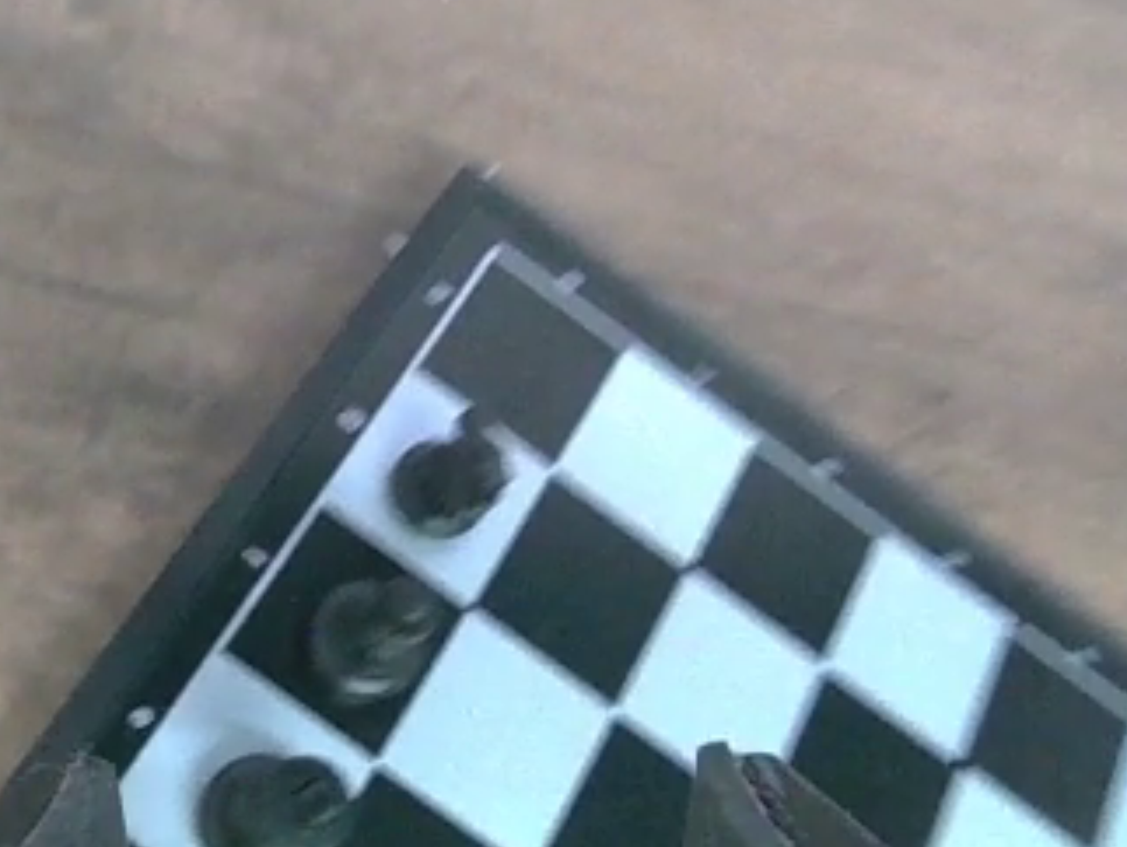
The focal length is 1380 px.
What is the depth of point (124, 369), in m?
0.257
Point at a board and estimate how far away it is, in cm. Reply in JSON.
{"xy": [694, 572], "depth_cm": 25.6}
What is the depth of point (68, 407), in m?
0.251
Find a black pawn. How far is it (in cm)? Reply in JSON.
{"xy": [274, 810], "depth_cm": 20.9}
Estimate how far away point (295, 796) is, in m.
0.207
